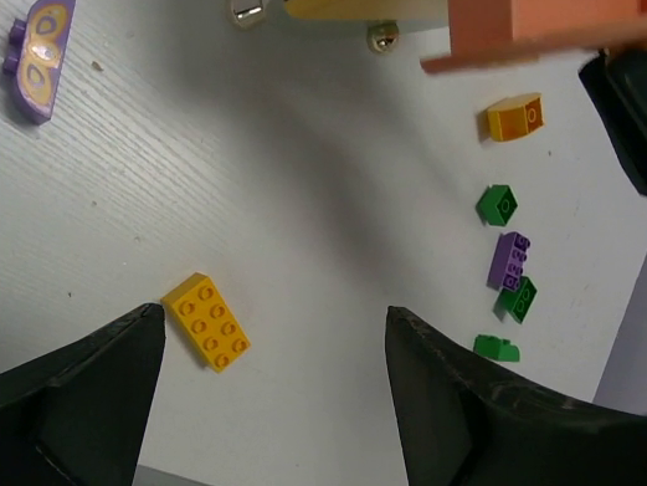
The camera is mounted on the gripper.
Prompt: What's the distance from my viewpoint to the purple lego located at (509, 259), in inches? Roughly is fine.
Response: Approx. 22 inches

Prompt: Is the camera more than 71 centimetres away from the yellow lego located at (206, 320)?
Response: Nope

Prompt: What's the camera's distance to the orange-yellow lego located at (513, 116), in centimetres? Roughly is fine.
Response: Approx. 50 centimetres

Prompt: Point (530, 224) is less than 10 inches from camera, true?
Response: Nope

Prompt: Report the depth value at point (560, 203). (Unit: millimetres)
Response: Approx. 649 millimetres

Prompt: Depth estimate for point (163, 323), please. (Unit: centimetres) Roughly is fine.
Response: Approx. 15 centimetres

